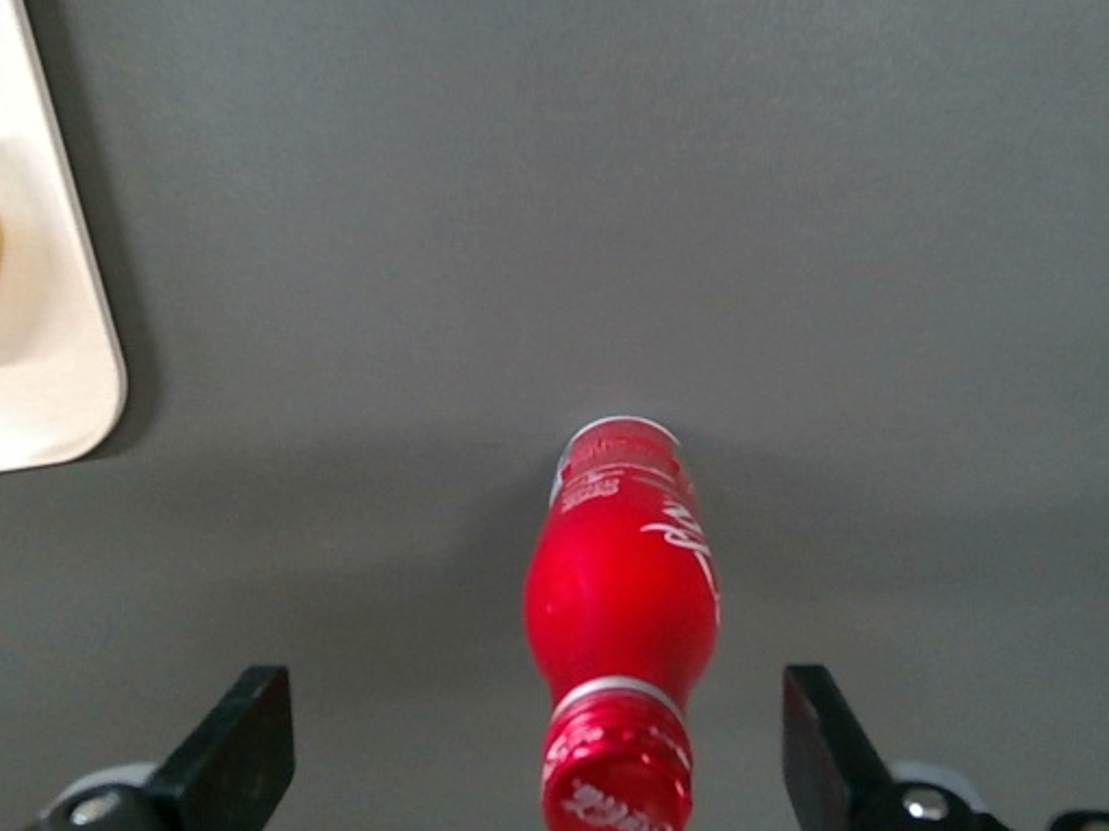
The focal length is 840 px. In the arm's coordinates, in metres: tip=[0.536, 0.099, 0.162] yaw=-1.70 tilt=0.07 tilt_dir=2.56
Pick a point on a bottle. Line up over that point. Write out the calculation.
Bottle: at (621, 599)
Going straight down, the gripper lands at: (539, 618)
Offset right in the image ≈ 0.017 m
Offset up in the image ≈ 0.006 m
Image right, in the arm's axes = (cos(yaw), sin(yaw)) = (cos(-1.70), sin(-1.70)) = (-0.129, -0.992)
Image up, in the arm's axes = (-sin(yaw), cos(yaw)) = (0.992, -0.129)
Move = offset right × image right + offset up × image up = 0.017 × (-0.129, -0.992) + 0.006 × (0.992, -0.129) = (0.004, -0.018) m
New position = tip + move = (0.536, 0.099) + (0.004, -0.018) = (0.540, 0.081) m
Distance to move = √(0.004² + (-0.018)²) = 0.018 m
Lined up to begin with (within 0.02 m)? 0.018 < 0.02, so yes
